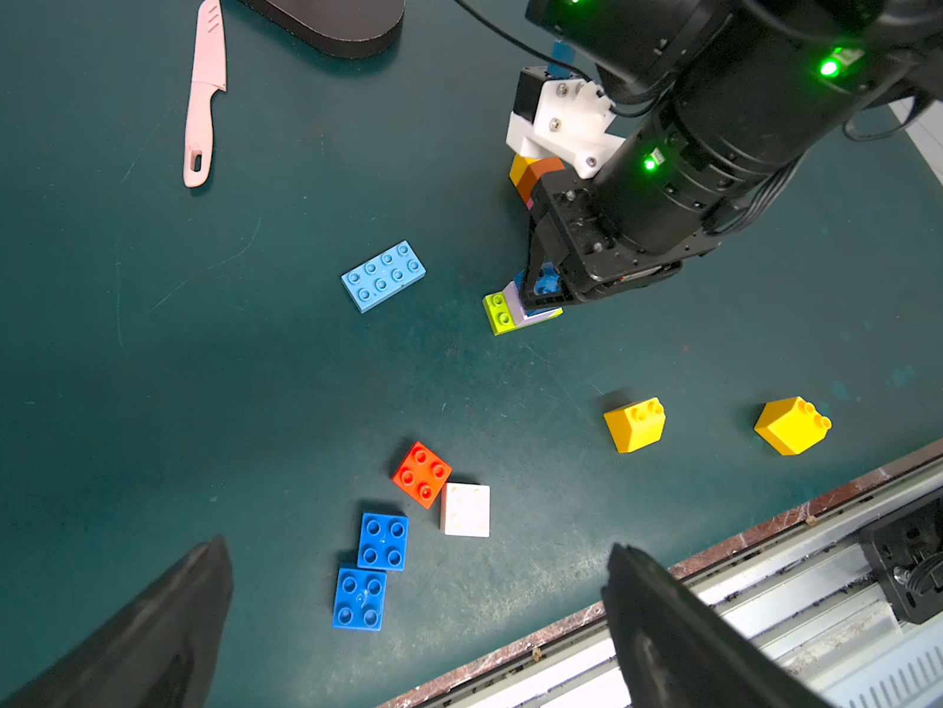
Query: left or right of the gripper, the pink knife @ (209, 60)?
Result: It's left for the pink knife @ (209, 60).
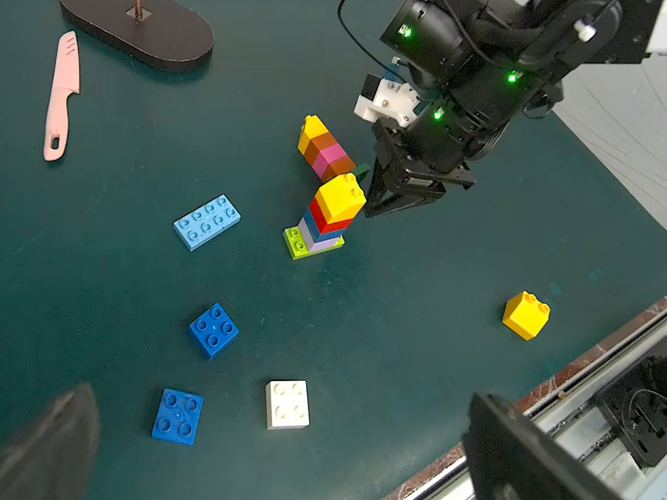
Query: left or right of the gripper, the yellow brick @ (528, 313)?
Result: It's right for the yellow brick @ (528, 313).
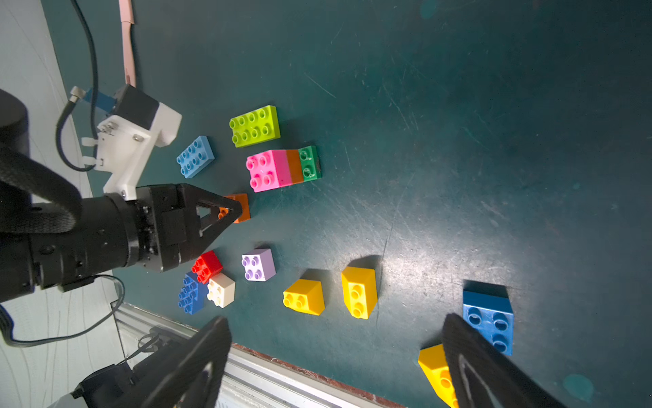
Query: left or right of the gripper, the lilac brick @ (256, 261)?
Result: It's left for the lilac brick @ (256, 261).
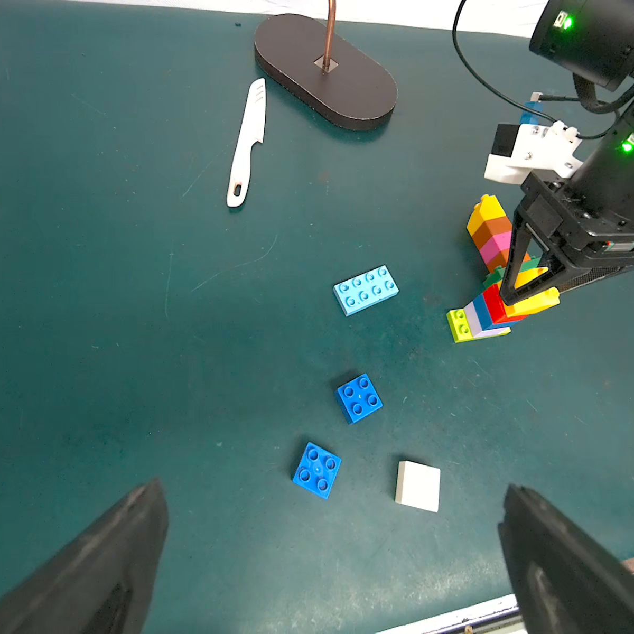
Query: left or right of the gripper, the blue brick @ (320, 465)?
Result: It's left for the blue brick @ (320, 465).
